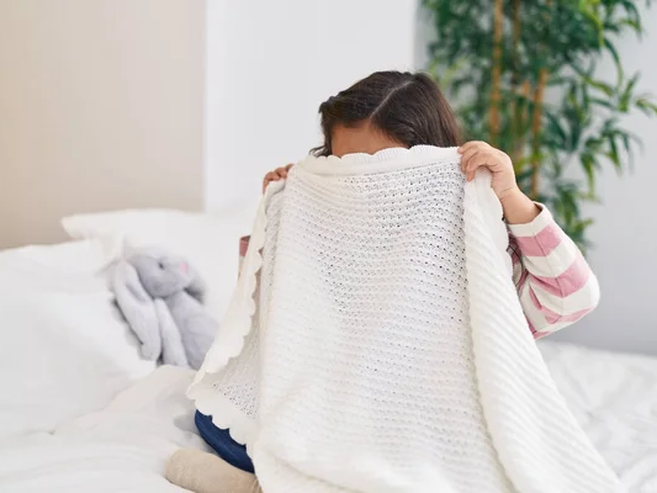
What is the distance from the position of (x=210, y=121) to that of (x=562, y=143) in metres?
1.31

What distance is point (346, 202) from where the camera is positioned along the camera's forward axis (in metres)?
1.07

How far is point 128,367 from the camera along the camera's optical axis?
142cm

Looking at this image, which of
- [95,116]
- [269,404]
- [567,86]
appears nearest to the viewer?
[269,404]

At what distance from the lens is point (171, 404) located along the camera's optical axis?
128cm

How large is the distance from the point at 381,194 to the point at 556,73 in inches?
74.6

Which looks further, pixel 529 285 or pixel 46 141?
pixel 46 141

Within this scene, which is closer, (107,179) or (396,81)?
(396,81)

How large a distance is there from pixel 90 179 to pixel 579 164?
171 centimetres

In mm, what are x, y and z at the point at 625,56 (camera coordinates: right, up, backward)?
(1021, 655, -2666)

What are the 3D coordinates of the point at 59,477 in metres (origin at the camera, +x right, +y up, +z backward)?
(-0.34, -0.29, -0.97)

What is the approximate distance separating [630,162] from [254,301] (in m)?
1.97

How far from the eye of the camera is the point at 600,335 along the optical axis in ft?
9.38

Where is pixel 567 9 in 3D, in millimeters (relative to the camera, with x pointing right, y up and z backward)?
(778, 772, -2525)

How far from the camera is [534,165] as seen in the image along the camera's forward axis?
275cm

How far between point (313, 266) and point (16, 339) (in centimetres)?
54

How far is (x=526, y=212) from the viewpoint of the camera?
3.33 ft

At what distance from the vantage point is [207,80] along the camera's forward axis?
1936 millimetres

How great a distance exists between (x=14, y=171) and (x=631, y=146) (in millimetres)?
2012

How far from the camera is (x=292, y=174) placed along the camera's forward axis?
117cm

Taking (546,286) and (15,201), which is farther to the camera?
(15,201)

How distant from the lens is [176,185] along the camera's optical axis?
2.01 meters

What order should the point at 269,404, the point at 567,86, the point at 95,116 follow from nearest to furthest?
1. the point at 269,404
2. the point at 95,116
3. the point at 567,86
